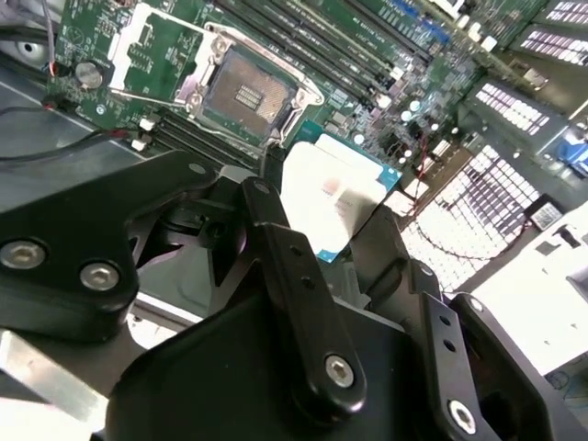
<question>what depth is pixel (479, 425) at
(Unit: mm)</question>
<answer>67mm from the camera.</answer>
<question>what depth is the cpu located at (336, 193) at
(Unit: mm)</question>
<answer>147mm from the camera.</answer>
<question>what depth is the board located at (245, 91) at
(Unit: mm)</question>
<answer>283mm from the camera.</answer>
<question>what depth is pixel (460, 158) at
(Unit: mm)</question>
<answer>281mm from the camera.</answer>
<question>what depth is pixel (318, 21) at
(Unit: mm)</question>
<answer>255mm from the camera.</answer>
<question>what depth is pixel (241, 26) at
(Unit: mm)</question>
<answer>259mm from the camera.</answer>
